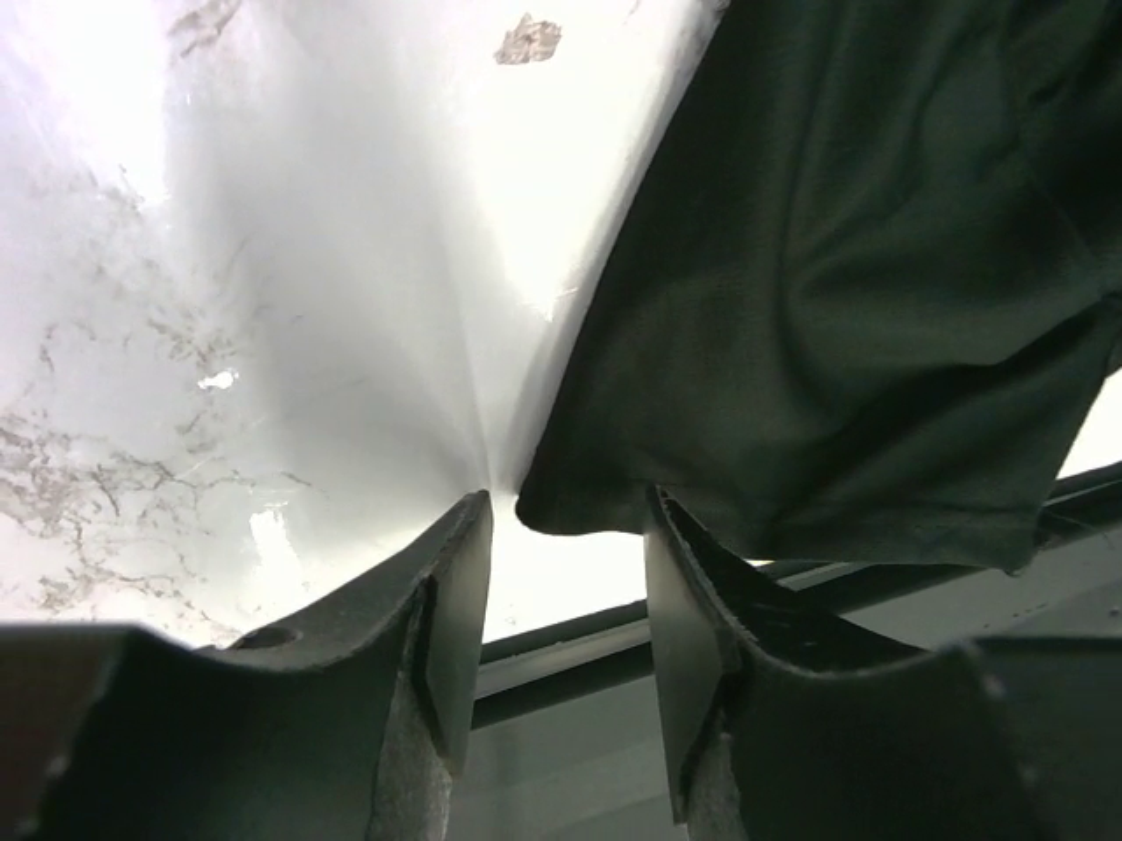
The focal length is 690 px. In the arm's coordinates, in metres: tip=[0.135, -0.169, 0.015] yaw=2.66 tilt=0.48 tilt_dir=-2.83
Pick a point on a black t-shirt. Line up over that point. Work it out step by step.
Black t-shirt: at (851, 332)
Going straight down, the gripper lands at: (550, 487)
Gap right in the picture ~ 0.072 m
Gap up in the picture ~ 0.029 m
Picture right, in the arm's axes = (cos(yaw), sin(yaw)) = (cos(2.66), sin(2.66)) = (-0.886, 0.463)
Picture up, in the arm's axes = (-sin(yaw), cos(yaw)) = (-0.463, -0.886)
Move = gap right * picture right + gap up * picture up = 0.072 * (-0.886, 0.463) + 0.029 * (-0.463, -0.886) = (-0.077, 0.008) m
New position = tip + move = (0.135, -0.169) + (-0.077, 0.008) = (0.058, -0.161) m
Length of the move = sqrt((-0.077)**2 + 0.008**2) = 0.077 m
Lined up before the move (within 0.02 m)? 0.077 >= 0.02, so no
